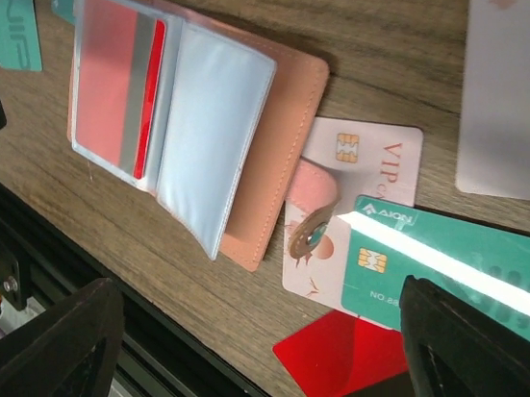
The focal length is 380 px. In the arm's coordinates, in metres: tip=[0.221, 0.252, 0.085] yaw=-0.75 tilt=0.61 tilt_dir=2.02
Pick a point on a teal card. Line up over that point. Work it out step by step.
Teal card: pixel (460, 262)
Spot straight below the gripper: (356, 217)
Gap right in the picture ≈ 0.039 m
Gap up in the picture ≈ -0.009 m
Picture right, in the arm's axes = (cos(yaw), sin(yaw)) = (cos(-0.75), sin(-0.75)) = (0.732, -0.682)
Picture up, in the arm's axes = (-sin(yaw), cos(yaw)) = (0.682, 0.732)
Move = gap right * picture right + gap up * picture up = 0.039 * (0.732, -0.682) + (-0.009) * (0.682, 0.732) = (0.022, -0.033) m
Target = tip + move = (0.221, 0.252) + (0.022, -0.033) = (0.243, 0.219) m
Distance to move = sqrt(0.022^2 + (-0.033)^2) = 0.040 m
Lined up to begin with (within 0.02 m)? 0.040 >= 0.02, so no
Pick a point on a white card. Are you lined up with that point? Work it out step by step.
White card: pixel (372, 151)
Spot straight below the gripper: (356, 217)
Gap right in the picture ≈ 0.005 m
Gap up in the picture ≈ 0.027 m
Picture right, in the arm's axes = (cos(yaw), sin(yaw)) = (cos(-0.75), sin(-0.75)) = (0.732, -0.682)
Picture up, in the arm's axes = (-sin(yaw), cos(yaw)) = (0.682, 0.732)
Move = gap right * picture right + gap up * picture up = 0.005 * (0.732, -0.682) + 0.027 * (0.682, 0.732) = (0.022, 0.016) m
Target = tip + move = (0.221, 0.252) + (0.022, 0.016) = (0.243, 0.268) m
Distance to move = sqrt(0.022^2 + 0.016^2) = 0.027 m
Lined up (within 0.02 m)? 0.027 >= 0.02, so no
